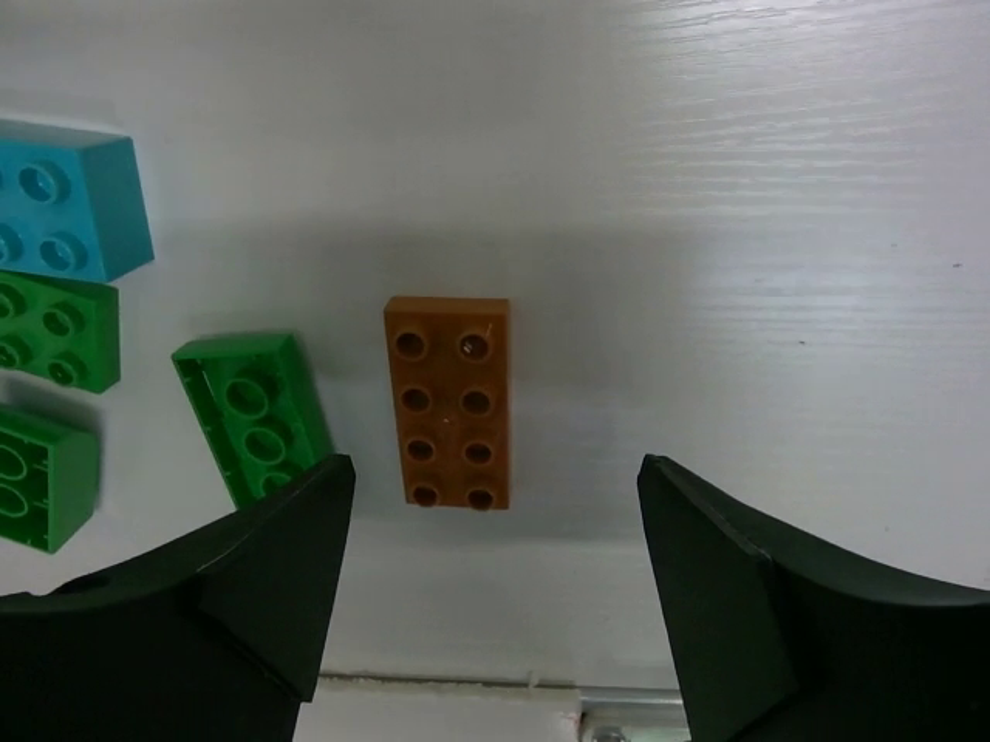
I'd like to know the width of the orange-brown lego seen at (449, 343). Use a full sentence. The orange-brown lego seen at (449, 343) is roughly 2.9 centimeters across.
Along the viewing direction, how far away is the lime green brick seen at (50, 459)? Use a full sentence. From the lens, the lime green brick seen at (50, 459) is about 17.1 centimeters away.
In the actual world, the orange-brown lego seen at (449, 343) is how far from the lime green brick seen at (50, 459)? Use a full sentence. The actual distance between the orange-brown lego seen at (449, 343) and the lime green brick seen at (50, 459) is close to 12.1 centimeters.
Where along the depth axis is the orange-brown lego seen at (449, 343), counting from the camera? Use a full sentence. The orange-brown lego seen at (449, 343) has a depth from the camera of 15.2 centimeters.
